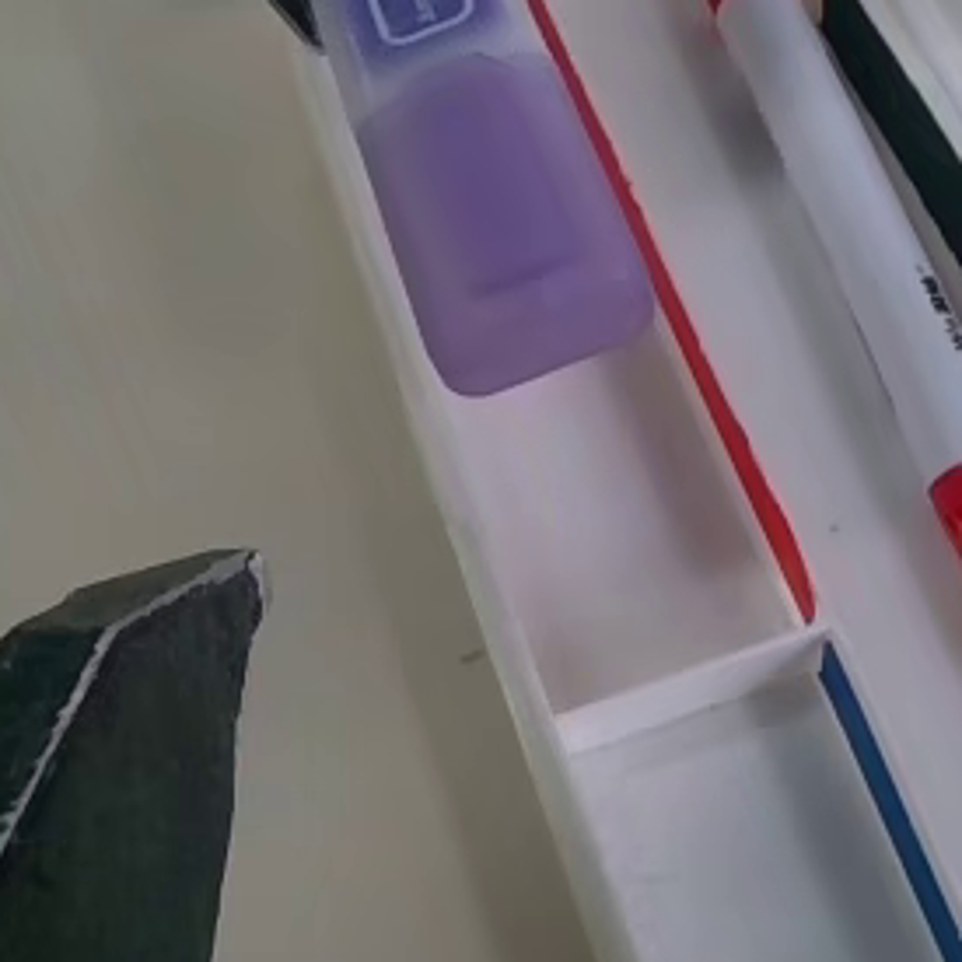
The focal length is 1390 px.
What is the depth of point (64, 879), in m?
0.068
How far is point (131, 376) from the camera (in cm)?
20.0
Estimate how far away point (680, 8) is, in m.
0.230
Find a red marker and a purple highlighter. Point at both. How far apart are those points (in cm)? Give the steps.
Red marker: pixel (956, 432), depth ≈ 18.4 cm
Purple highlighter: pixel (512, 246), depth ≈ 14.3 cm
Offset across the image ≈ 5.9 cm
Depth offset = 18.4 - 14.3 = 4.1 cm
Straight-line distance = √(offset across the image² + depth offset²) = √(5.9² + 4.1²) = 7.2 cm
